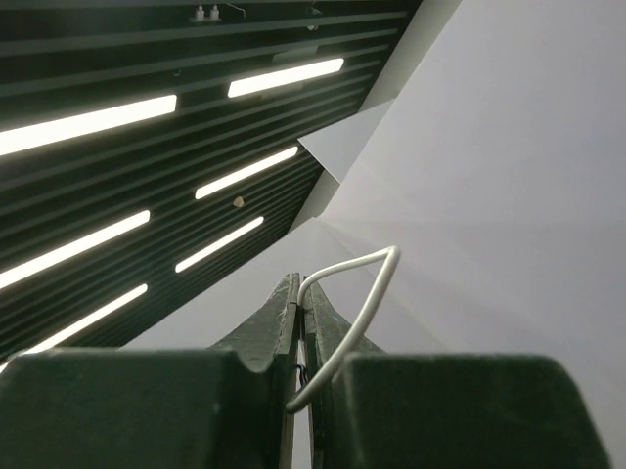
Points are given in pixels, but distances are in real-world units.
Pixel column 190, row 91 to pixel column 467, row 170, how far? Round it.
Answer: about 3.21 m
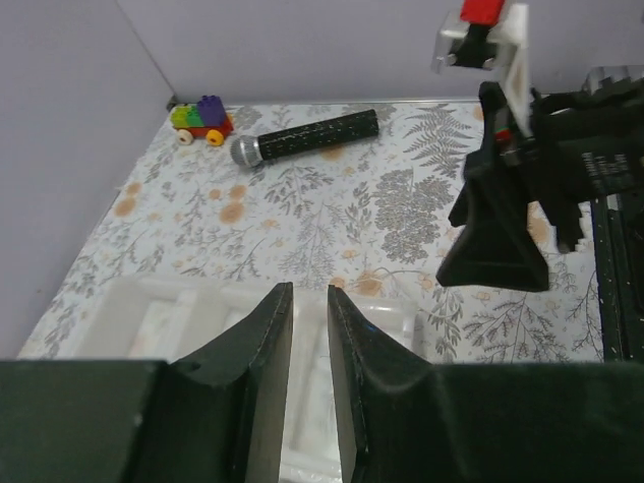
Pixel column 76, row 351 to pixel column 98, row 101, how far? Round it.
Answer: about 0.43 m
